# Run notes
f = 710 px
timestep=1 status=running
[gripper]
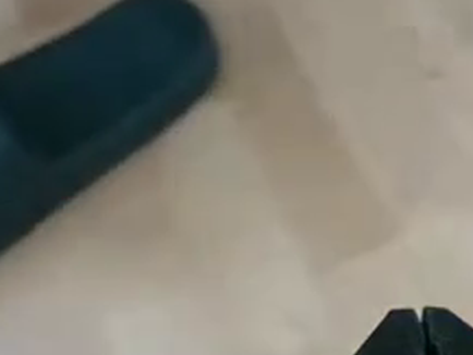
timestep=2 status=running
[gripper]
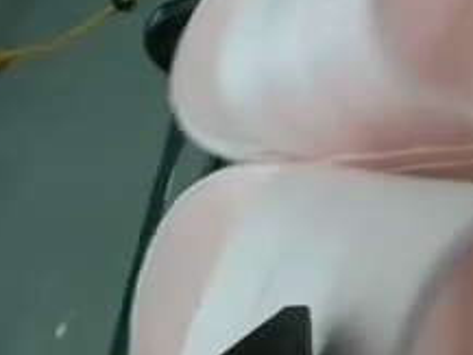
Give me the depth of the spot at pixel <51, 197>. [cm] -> 218.7
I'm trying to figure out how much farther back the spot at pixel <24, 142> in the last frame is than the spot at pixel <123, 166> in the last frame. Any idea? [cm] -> 45.4
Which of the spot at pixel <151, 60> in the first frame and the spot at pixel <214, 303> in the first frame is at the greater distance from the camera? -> spot at pixel <151, 60> in the first frame
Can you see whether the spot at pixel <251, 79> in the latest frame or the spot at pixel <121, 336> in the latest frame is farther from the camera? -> spot at pixel <121, 336> in the latest frame
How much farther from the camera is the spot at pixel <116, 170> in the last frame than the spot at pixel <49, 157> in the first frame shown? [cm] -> 164.6
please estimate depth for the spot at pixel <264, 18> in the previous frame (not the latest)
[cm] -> 43.7
